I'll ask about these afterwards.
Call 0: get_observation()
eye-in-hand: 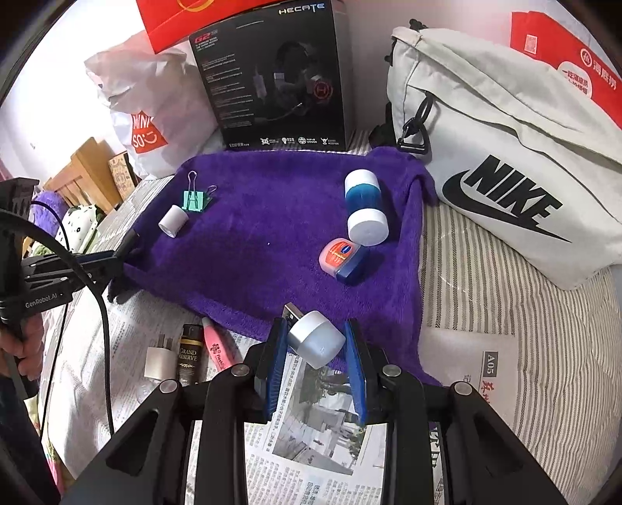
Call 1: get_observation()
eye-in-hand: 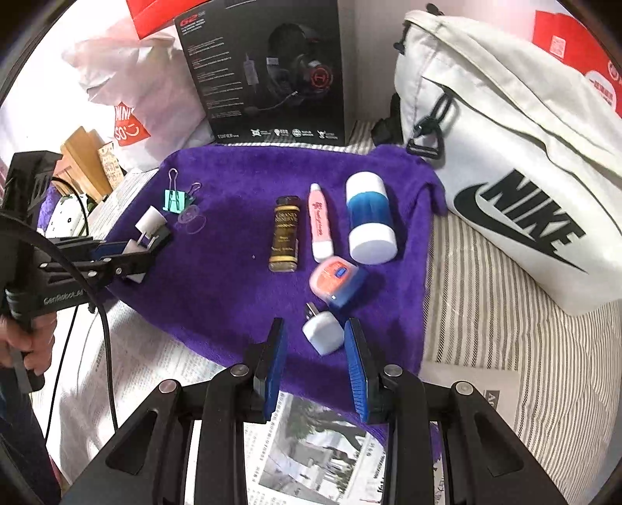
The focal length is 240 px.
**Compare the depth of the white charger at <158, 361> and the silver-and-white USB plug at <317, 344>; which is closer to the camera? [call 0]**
The silver-and-white USB plug.

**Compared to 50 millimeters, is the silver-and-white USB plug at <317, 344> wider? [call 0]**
No.

